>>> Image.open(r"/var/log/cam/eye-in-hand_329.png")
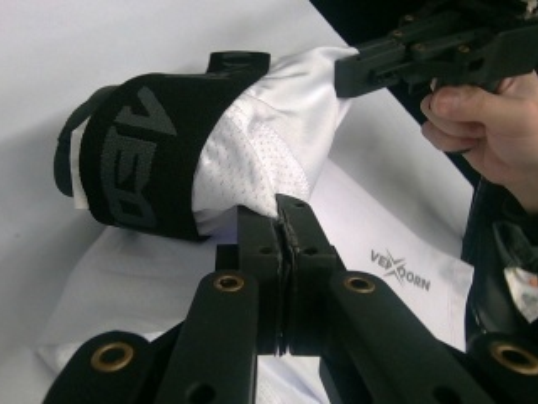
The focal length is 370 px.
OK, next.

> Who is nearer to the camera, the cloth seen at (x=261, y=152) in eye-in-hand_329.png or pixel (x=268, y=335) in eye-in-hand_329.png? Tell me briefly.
Pixel (x=268, y=335) in eye-in-hand_329.png, I think.
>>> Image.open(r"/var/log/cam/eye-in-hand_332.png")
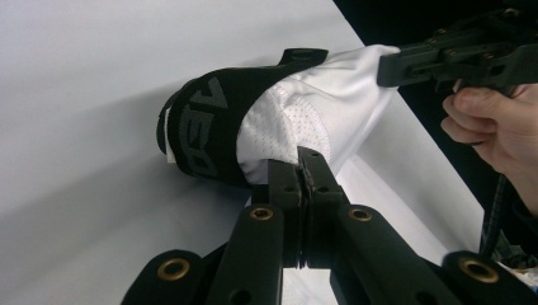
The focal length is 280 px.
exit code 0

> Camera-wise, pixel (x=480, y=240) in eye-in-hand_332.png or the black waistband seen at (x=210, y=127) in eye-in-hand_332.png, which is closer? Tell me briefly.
The black waistband seen at (x=210, y=127) in eye-in-hand_332.png is closest.
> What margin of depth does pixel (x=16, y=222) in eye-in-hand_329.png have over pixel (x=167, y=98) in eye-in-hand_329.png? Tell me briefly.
by 3.2 cm
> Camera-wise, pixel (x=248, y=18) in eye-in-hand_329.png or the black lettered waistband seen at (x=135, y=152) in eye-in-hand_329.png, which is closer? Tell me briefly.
Going with the black lettered waistband seen at (x=135, y=152) in eye-in-hand_329.png.
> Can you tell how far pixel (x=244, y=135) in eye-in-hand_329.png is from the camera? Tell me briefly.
Around 11.1 cm.
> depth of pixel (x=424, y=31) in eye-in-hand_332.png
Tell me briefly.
Around 46.0 cm.
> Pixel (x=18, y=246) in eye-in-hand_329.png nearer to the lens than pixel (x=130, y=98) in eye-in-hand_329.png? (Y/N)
N.
